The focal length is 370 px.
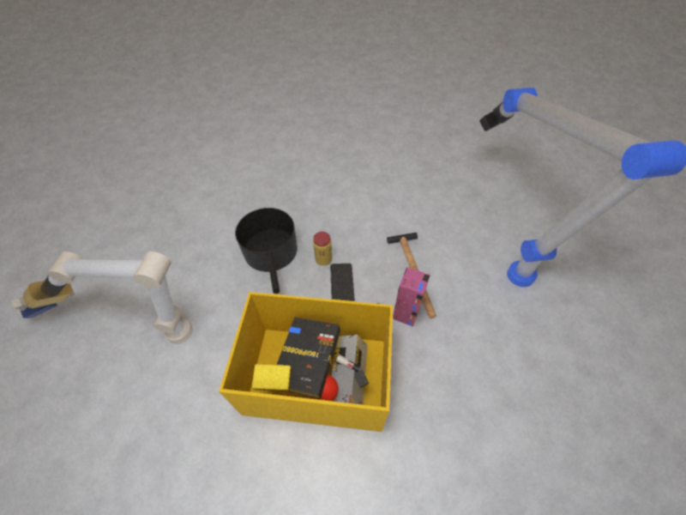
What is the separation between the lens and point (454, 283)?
1238 millimetres

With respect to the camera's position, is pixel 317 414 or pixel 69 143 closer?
pixel 317 414

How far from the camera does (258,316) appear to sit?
1.056 meters

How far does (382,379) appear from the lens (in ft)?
3.417

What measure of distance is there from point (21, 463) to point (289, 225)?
38.41 inches

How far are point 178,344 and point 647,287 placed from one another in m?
1.525

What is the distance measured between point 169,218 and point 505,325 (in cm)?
126.7

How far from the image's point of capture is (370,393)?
102.7 centimetres

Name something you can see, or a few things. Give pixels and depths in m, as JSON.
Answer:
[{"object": "pot", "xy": [267, 237], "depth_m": 1.362}, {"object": "book", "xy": [309, 354], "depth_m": 0.926}, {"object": "sponge", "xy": [272, 378], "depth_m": 0.871}, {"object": "phone", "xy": [342, 281], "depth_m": 1.238}]

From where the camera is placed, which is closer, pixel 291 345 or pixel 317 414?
pixel 317 414

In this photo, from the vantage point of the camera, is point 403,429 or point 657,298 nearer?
point 403,429

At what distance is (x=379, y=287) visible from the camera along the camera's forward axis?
1.232m

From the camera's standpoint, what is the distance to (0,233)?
139.6 cm

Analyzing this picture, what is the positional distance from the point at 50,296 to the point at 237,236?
1.782 ft

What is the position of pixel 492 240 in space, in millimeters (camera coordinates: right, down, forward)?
(547, -61, 1344)

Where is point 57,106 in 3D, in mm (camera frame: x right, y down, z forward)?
(-1469, -775, 1895)

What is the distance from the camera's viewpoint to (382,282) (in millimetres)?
1244

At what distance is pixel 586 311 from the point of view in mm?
1172
